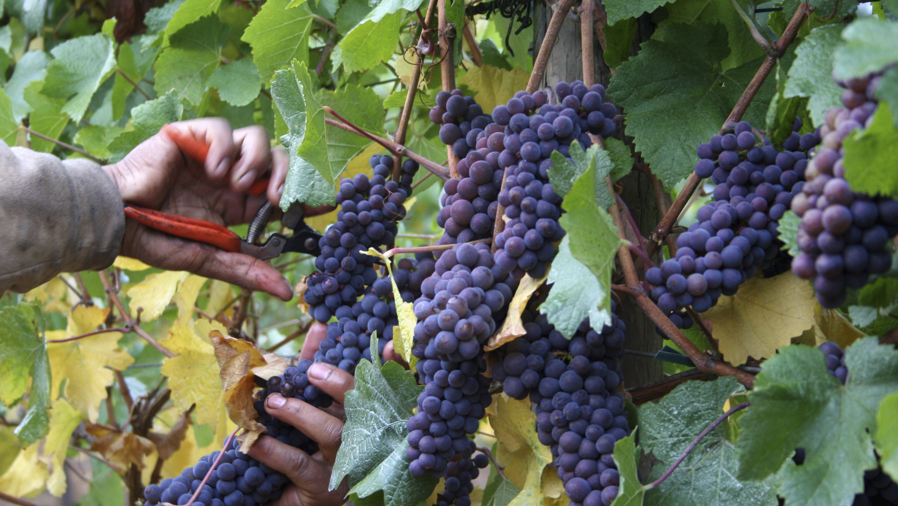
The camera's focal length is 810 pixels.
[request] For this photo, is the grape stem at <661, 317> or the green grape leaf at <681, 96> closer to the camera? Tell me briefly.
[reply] The grape stem.
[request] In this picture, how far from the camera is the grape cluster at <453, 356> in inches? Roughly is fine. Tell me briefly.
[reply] Close to 22 inches.
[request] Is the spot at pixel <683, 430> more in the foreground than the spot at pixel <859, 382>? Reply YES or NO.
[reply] NO
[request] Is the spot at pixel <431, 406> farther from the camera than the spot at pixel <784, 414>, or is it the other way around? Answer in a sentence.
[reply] It would be the spot at pixel <431, 406>.
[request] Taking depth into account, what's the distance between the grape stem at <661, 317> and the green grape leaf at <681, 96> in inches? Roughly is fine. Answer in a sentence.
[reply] I get 8 inches.
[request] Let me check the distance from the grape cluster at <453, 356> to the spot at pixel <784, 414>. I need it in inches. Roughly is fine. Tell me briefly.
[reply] approx 8 inches
